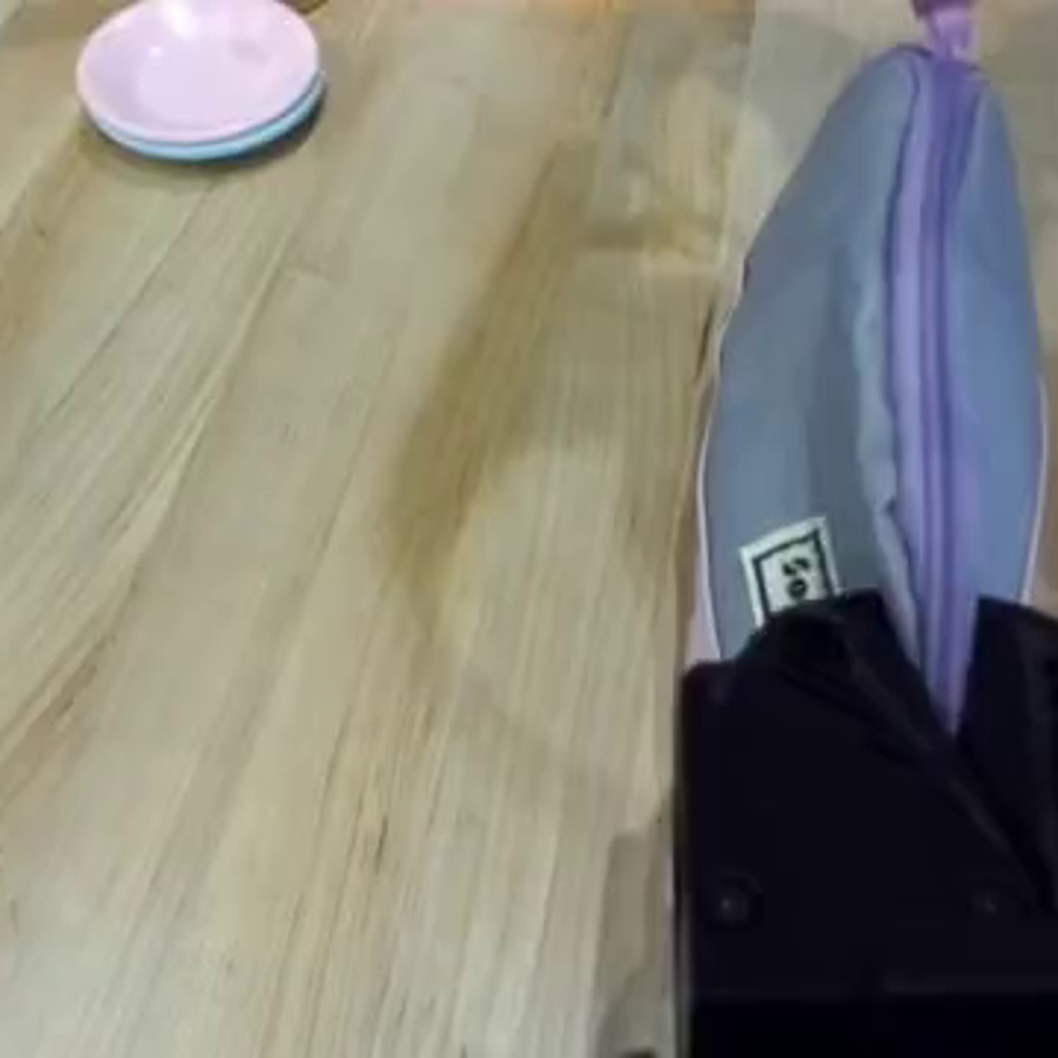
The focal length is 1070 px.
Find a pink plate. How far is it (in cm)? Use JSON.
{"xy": [201, 69], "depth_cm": 37.4}
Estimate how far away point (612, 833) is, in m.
0.252
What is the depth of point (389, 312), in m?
0.332
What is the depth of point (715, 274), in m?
0.347
